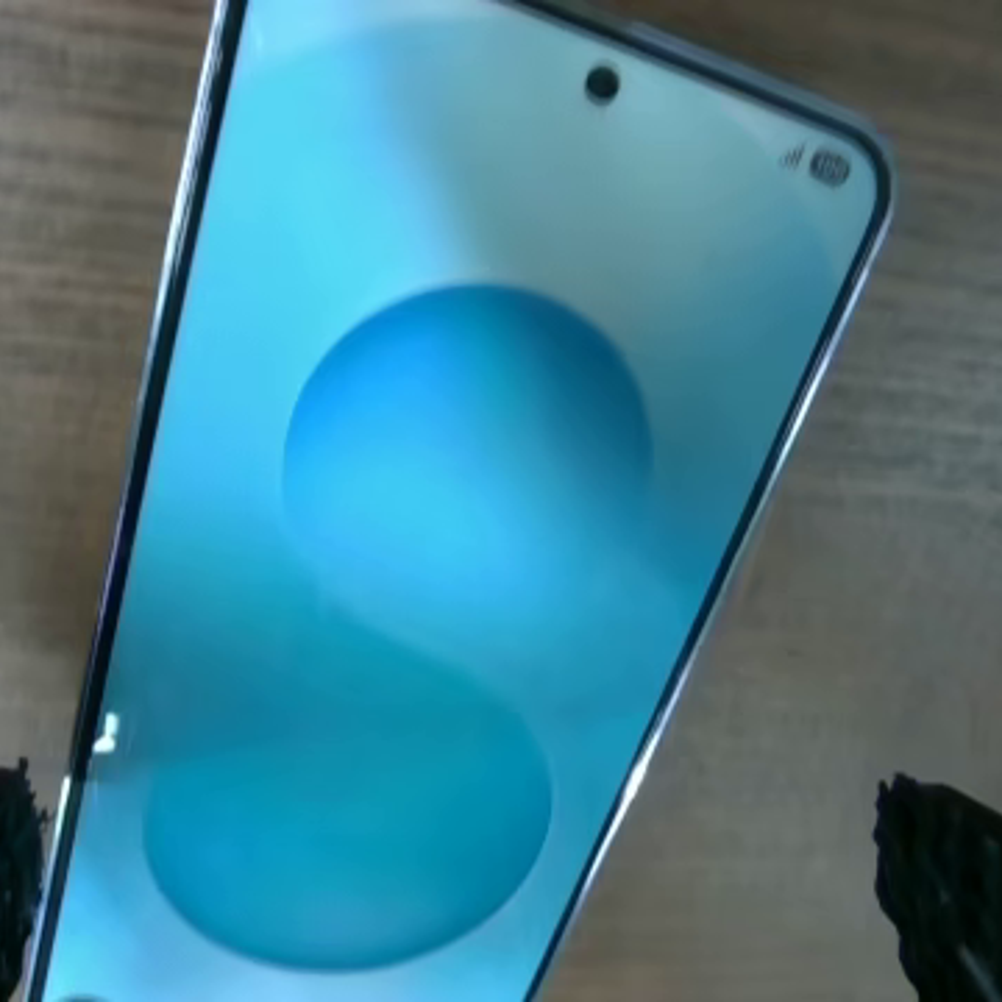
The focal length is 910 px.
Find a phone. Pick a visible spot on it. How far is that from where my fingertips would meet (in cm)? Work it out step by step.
Where the fingertips would meet: pixel (468, 823), depth ≈ 9.5 cm
Phone: pixel (527, 224), depth ≈ 9.1 cm
Ahead = object depth - fingertip depth = 9.1 - 9.5 = -0.4 cm
Right of the fingertips ≈ 0.6 cm
Down from the fingertips ≈ -6.2 cm
Distance = sqrt(ahead^2 + right^2 + down^2) = sqrt((-0.4)^2 + 0.6^2 + (-6.2)^2) = 6.2 cm
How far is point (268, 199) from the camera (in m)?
0.09
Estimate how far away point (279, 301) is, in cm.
9.0
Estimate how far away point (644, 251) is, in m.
0.09
